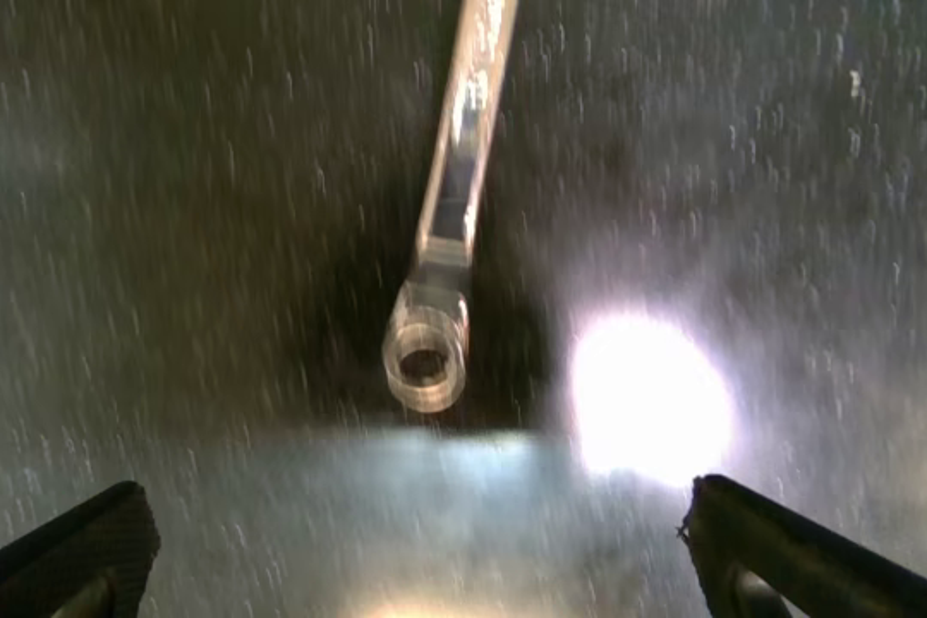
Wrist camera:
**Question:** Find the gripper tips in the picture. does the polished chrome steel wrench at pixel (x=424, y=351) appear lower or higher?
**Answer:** Higher.

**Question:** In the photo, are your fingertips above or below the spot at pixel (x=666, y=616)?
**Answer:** Above.

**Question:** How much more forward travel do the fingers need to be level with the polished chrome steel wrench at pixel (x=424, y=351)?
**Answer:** 0.065 meters.

